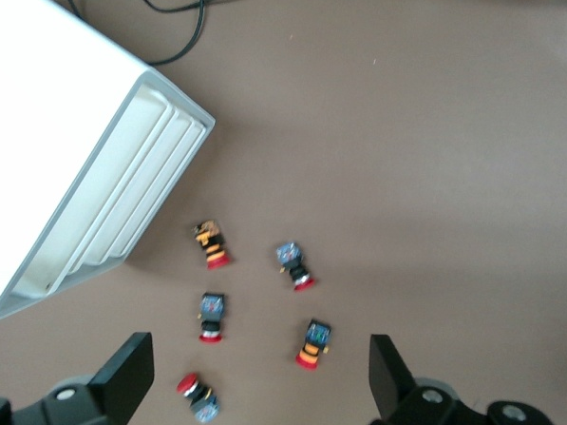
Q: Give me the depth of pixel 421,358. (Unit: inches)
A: That's 24.4 in.
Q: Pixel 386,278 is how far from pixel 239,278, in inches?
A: Approximately 9.6 in.
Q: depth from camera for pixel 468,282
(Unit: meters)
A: I'd estimate 0.610 m.
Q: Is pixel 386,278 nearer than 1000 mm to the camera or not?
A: yep
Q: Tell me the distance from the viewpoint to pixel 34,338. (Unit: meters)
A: Somewhere near 0.635 m.
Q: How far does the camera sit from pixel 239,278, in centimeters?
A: It's 61.8 cm away.
